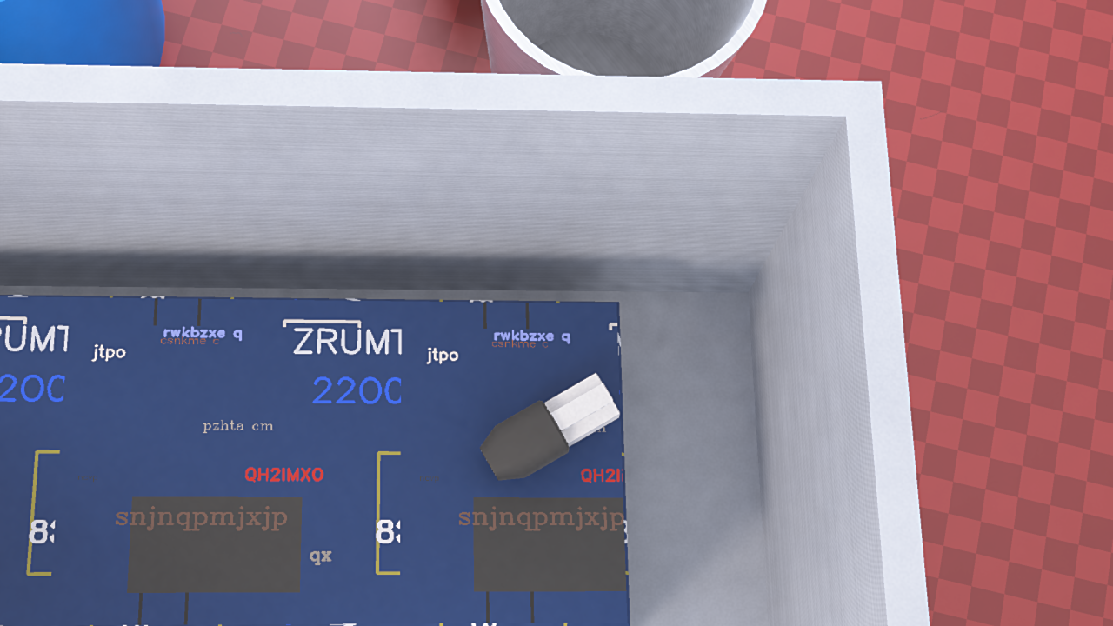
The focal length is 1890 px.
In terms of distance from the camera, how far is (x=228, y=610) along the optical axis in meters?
0.452

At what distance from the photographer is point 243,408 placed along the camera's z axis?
46.8 cm

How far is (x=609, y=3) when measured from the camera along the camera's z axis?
1.778 ft

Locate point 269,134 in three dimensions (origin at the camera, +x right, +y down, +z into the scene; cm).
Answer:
(-6.5, -4.0, 42.6)

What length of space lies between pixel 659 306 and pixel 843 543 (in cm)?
12.5

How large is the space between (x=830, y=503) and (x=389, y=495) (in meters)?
0.108

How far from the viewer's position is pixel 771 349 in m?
0.502

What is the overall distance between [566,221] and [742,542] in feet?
0.335

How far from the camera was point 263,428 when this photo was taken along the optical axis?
0.467 meters

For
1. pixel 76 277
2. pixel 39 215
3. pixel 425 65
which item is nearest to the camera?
pixel 39 215

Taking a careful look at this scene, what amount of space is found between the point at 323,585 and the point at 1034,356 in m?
0.217

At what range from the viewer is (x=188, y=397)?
0.468 metres

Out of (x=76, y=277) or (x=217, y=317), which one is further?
(x=76, y=277)

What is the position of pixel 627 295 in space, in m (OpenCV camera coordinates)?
(0.020, -0.005, 0.531)

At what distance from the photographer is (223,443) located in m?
0.465

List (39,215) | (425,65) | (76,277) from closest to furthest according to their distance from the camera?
(39,215)
(76,277)
(425,65)

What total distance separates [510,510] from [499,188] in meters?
0.080

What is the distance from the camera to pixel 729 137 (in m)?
0.434

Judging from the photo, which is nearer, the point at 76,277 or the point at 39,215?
the point at 39,215

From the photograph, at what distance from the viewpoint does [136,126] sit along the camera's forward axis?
1.380 ft

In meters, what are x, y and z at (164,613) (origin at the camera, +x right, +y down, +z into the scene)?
(-0.093, 0.072, 0.450)

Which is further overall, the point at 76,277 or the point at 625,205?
the point at 76,277

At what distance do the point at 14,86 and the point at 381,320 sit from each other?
114 mm
